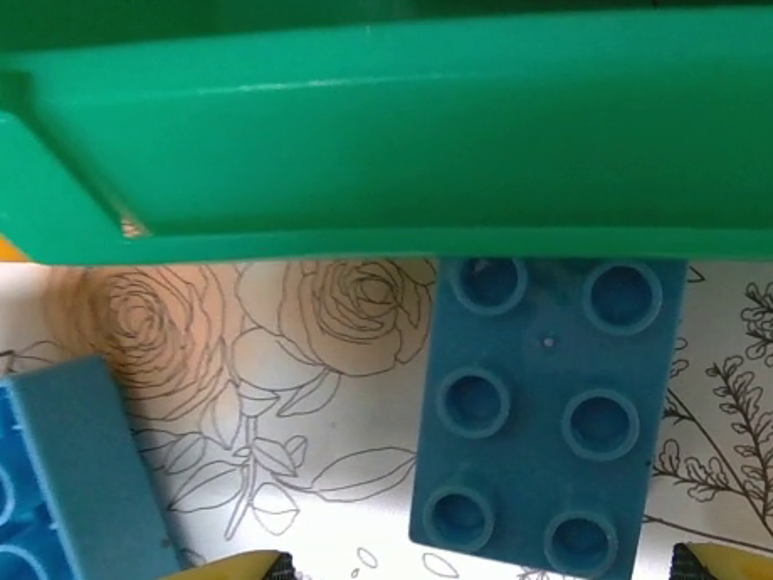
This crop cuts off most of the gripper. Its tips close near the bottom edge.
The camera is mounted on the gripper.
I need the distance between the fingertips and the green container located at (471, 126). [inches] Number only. 2.5
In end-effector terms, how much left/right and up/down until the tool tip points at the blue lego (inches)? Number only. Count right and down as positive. (0.3, -1.0)
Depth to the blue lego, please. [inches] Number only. 3.4
